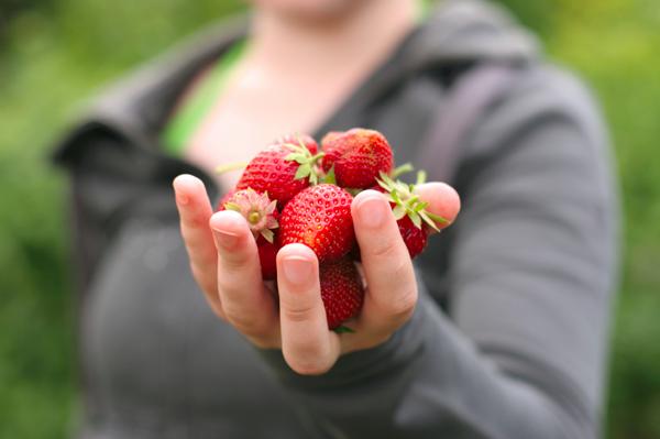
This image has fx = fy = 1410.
| est. length of the green calyx at 409,201 | 0.028 m |
| distance camera to the green calyx at 409,201 | 0.487 m |
| the green calyx at 409,201 distance from the strawberry at 257,223 | 0.053 m |
